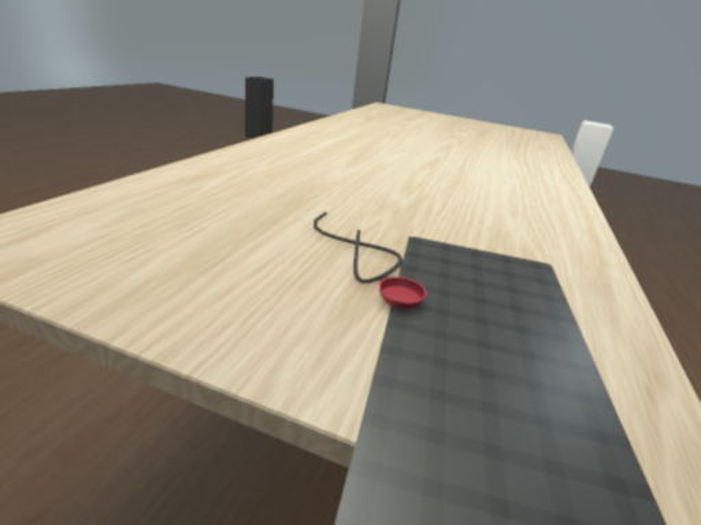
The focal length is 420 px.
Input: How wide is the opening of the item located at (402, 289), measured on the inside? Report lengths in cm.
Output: 4.9cm
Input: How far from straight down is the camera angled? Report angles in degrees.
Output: 62 deg
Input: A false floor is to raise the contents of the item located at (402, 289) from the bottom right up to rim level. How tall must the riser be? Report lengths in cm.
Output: 1.0cm
